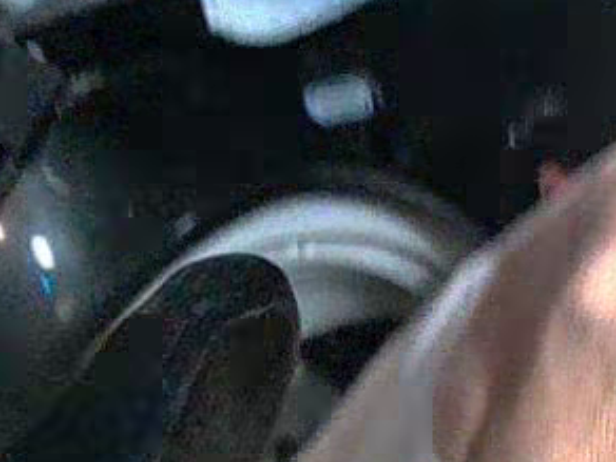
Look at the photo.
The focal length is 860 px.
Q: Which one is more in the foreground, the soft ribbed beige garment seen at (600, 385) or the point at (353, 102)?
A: the soft ribbed beige garment seen at (600, 385)
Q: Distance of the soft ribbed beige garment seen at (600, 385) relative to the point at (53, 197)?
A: 15 inches
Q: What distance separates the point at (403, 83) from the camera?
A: 14 inches
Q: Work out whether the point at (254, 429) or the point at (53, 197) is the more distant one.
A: the point at (53, 197)
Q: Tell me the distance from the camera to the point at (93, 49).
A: 18 inches
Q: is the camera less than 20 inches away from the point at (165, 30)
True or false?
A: true
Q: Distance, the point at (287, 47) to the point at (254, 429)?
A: 12 inches
